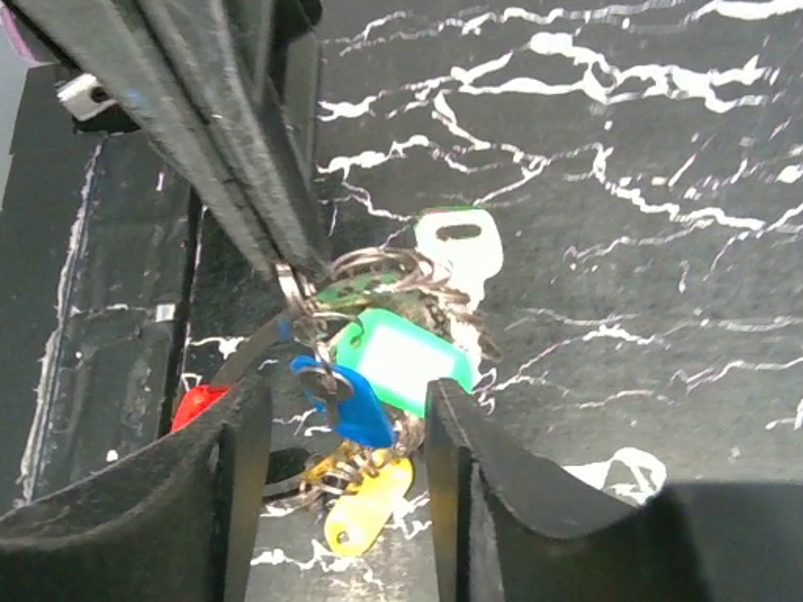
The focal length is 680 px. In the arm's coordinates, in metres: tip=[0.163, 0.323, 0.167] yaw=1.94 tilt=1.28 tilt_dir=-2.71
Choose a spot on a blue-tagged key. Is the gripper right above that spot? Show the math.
Blue-tagged key: at (338, 390)
Where the gripper would land: (375, 423)
Offset right in the image ≈ -0.008 m
Offset up in the image ≈ 0.007 m
Image right, in the arm's axes = (cos(yaw), sin(yaw)) = (cos(1.94), sin(1.94)) = (-0.361, 0.933)
Image up, in the arm's axes = (-sin(yaw), cos(yaw)) = (-0.933, -0.361)
Move = offset right * image right + offset up * image up = -0.008 * (-0.361, 0.933) + 0.007 * (-0.933, -0.361) = (-0.004, -0.010) m
New position = tip + move = (0.163, 0.323) + (-0.004, -0.010) = (0.159, 0.313) m
Length of the move = sqrt((-0.004)^2 + (-0.010)^2) = 0.011 m
Lined up (within 0.02 m)? 0.011 < 0.02, so yes
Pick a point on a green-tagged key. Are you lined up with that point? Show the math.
Green-tagged key: at (395, 351)
Where the gripper would land: (375, 423)
Offset right in the image ≈ 0.007 m
Offset up in the image ≈ 0.016 m
Image right, in the arm's axes = (cos(yaw), sin(yaw)) = (cos(1.94), sin(1.94)) = (-0.361, 0.933)
Image up, in the arm's axes = (-sin(yaw), cos(yaw)) = (-0.933, -0.361)
Move = offset right * image right + offset up * image up = 0.007 * (-0.361, 0.933) + 0.016 * (-0.933, -0.361) = (-0.017, 0.001) m
New position = tip + move = (0.163, 0.323) + (-0.017, 0.001) = (0.146, 0.324) m
Length of the move = sqrt((-0.017)^2 + 0.001^2) = 0.017 m
Lined up (within 0.02 m)? 0.017 < 0.02, so yes
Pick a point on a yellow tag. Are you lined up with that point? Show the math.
Yellow tag: at (362, 510)
Where the gripper would land: (375, 423)
Offset right in the image ≈ -0.029 m
Offset up in the image ≈ -0.009 m
Image right, in the arm's axes = (cos(yaw), sin(yaw)) = (cos(1.94), sin(1.94)) = (-0.361, 0.933)
Image up, in the arm's axes = (-sin(yaw), cos(yaw)) = (-0.933, -0.361)
Move = offset right * image right + offset up * image up = -0.029 * (-0.361, 0.933) + (-0.009) * (-0.933, -0.361) = (0.019, -0.024) m
New position = tip + move = (0.163, 0.323) + (0.019, -0.024) = (0.182, 0.299) m
Length of the move = sqrt(0.019^2 + (-0.024)^2) = 0.031 m
Lined up (within 0.02 m)? 0.031 >= 0.02, so no
